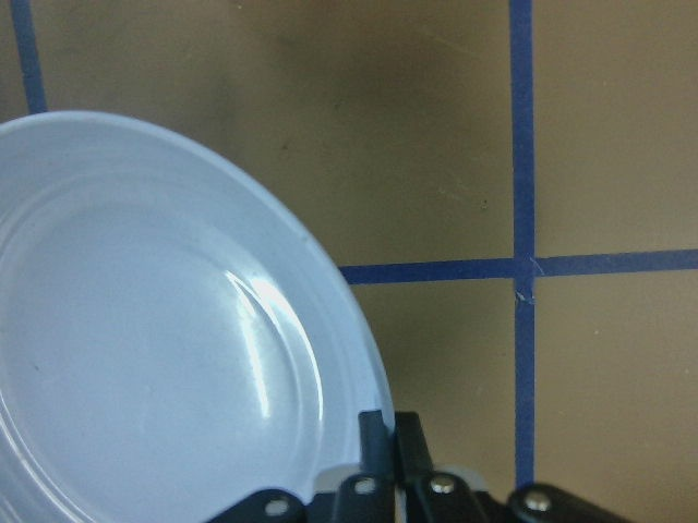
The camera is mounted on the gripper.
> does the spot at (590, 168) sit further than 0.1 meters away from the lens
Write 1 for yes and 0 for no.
1
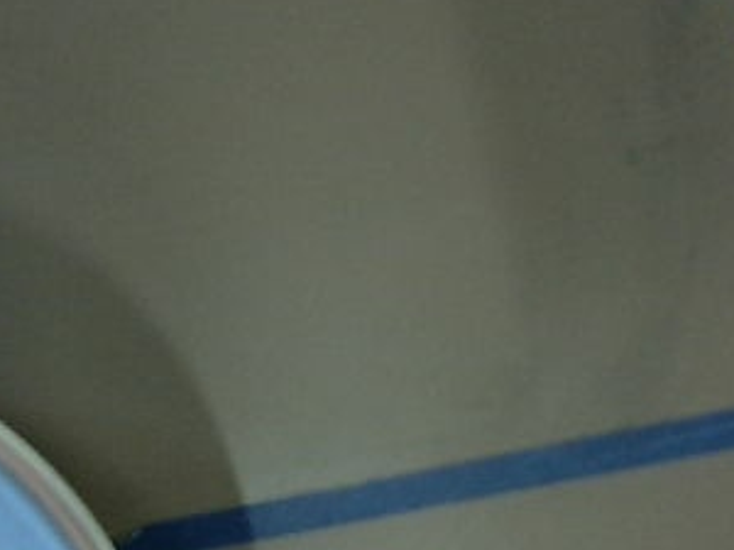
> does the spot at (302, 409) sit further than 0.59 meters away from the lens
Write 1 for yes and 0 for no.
0
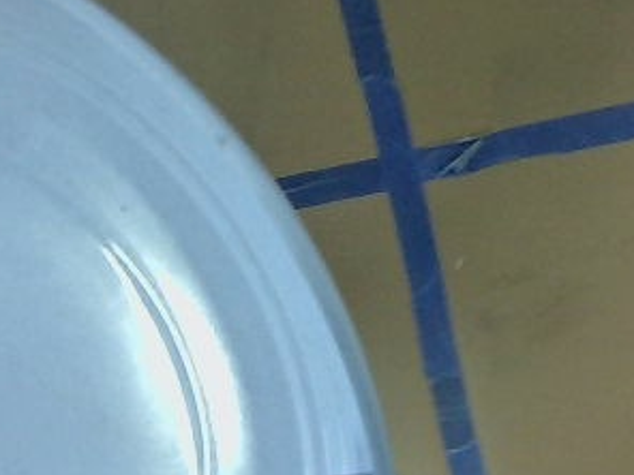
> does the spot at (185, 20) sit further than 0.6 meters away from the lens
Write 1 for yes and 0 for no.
0
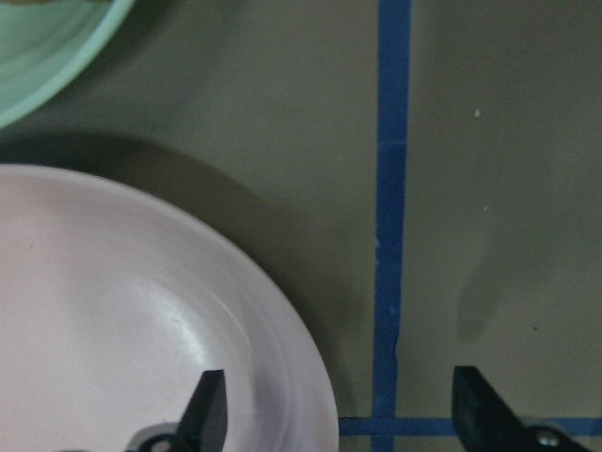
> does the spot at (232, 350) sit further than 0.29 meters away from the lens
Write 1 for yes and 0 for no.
0
